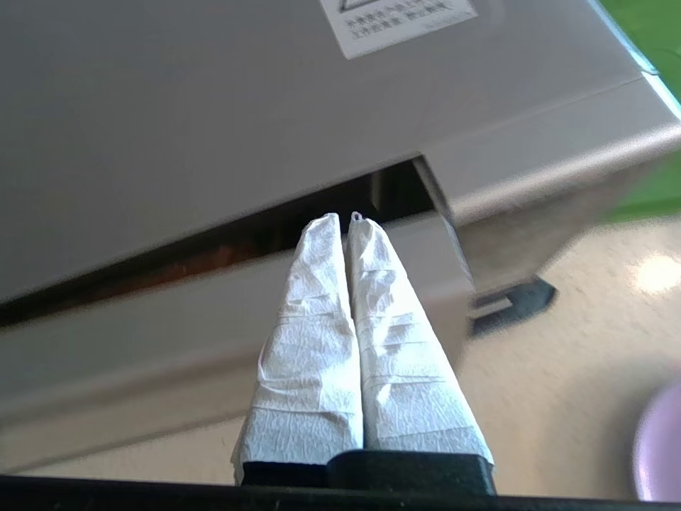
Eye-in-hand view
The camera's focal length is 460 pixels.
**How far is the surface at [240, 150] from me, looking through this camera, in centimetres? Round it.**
17cm

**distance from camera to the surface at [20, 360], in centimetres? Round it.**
15cm

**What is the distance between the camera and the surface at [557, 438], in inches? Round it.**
16in

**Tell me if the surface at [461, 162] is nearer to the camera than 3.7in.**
no

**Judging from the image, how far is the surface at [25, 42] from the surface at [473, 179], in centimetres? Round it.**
21cm

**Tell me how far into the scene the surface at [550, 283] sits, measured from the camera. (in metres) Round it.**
0.44m

